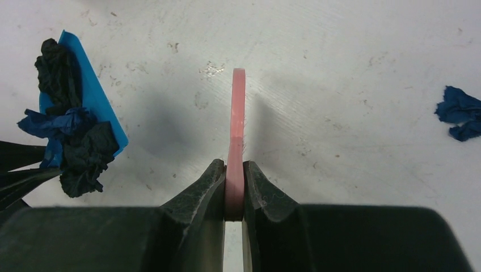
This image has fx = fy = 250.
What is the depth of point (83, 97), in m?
0.225
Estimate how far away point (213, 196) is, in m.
0.088
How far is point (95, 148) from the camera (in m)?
0.208
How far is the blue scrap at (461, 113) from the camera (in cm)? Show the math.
Actual span ≈ 4.8 cm
Edges: (451, 135), (470, 96)
Span in pixels = √((470 - 451)² + (135 - 96)²) = 43 px
Distance = focal length × actual span / span in pixels = 250 × 4.8 / 43 = 27.9 cm
